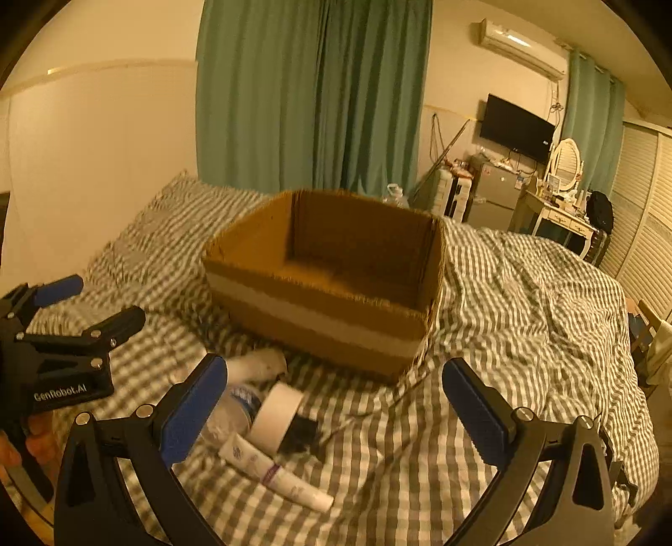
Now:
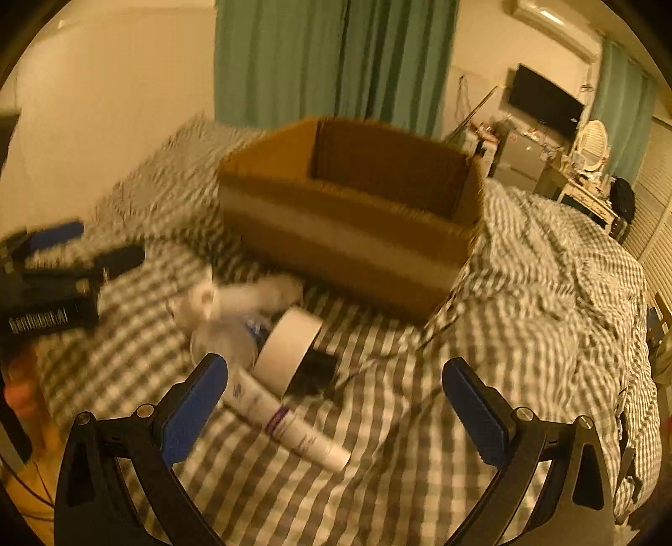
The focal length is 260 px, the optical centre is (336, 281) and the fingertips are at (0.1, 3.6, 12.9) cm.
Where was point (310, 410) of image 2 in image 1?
[298, 465]
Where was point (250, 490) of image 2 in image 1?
[253, 530]
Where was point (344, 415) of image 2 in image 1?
[327, 467]
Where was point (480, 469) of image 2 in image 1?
[442, 506]
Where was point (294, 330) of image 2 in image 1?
[280, 402]
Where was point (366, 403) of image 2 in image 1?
[345, 457]
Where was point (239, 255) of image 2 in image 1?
[227, 327]
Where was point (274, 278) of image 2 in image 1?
[260, 352]
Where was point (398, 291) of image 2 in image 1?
[369, 360]
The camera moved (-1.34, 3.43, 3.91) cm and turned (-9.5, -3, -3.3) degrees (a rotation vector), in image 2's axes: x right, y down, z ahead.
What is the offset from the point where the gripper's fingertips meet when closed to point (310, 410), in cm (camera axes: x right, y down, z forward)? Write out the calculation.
Match in image 1: (298, 465)
Lens distortion: too large to triangulate
Depth by eye ≈ 19.1 cm
Right of the camera ≈ -2.1 cm
Down from the camera ≈ 10.5 cm
From the fingertips = (right, down, depth) - fingertips = (-2.1, 10.5, 19.1) - (0.1, 3.6, 12.9) = (-2.2, 6.9, 6.2) cm
Between the fingers? no
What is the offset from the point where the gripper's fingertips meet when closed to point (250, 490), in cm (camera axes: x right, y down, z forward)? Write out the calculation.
Match in image 1: (253, 530)
Lens distortion: too large to triangulate
Depth by eye ≈ 13.1 cm
Right of the camera ≈ -6.1 cm
Down from the camera ≈ 14.8 cm
From the fingertips = (right, down, depth) - fingertips = (-6.1, 14.8, 13.1) - (0.1, 3.6, 12.9) = (-6.2, 11.2, 0.2) cm
Between the fingers? no
